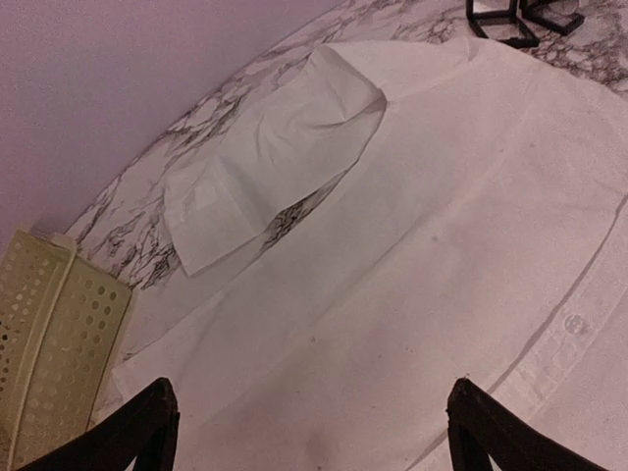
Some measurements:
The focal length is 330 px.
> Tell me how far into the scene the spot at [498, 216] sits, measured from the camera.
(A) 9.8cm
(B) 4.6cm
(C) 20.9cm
C
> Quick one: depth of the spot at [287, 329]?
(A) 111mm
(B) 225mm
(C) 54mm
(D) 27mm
B
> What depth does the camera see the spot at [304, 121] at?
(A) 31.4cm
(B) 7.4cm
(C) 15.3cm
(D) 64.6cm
A
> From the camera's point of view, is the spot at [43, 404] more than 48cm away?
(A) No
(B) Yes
A
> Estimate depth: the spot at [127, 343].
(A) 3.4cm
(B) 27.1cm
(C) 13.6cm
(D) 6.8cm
B
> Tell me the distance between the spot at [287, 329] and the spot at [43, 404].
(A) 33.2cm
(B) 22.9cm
B
